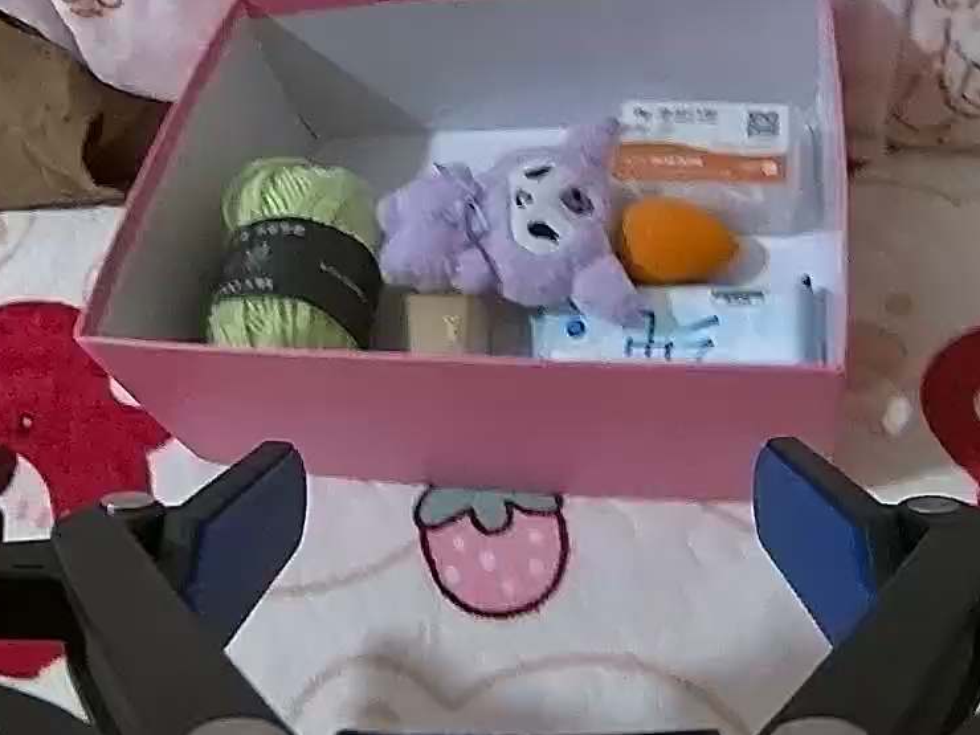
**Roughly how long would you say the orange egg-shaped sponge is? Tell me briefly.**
Approximately 0.052 m.

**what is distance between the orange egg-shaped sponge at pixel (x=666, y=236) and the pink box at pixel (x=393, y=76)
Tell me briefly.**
approx 0.169 m

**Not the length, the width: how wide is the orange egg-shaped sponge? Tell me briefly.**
Around 0.036 m across.

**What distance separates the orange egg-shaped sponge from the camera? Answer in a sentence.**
It's 0.418 m away.

